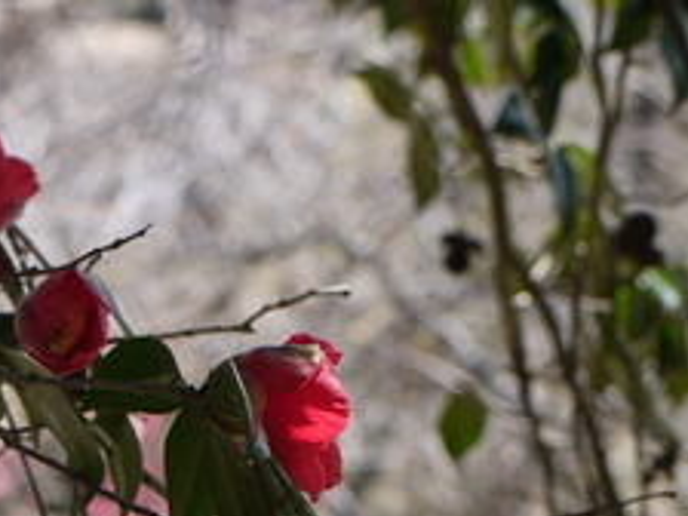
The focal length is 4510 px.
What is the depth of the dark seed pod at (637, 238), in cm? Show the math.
Opposite edges: (640, 210), (640, 266)
Actual size ≈ 2.5 cm
Apparent size = 266 - 210 = 56 px
Depth = focal length · actual size / apparent size = 4510 · 2.5 / 56 = 201.3 cm
